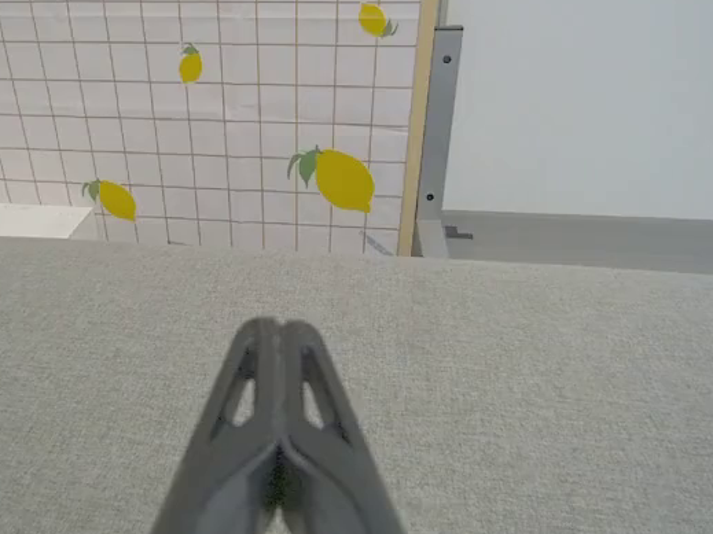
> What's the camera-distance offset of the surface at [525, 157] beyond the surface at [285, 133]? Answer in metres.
0.191 metres behind.
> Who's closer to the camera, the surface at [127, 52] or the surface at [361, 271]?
The nearer one is the surface at [361, 271].
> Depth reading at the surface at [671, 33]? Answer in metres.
The camera is 1.002 metres from the surface at [671, 33].
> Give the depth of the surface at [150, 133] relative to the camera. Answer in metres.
It's roughly 0.918 metres from the lens.
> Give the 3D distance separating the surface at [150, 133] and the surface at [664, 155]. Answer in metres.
Estimated: 0.759 metres.
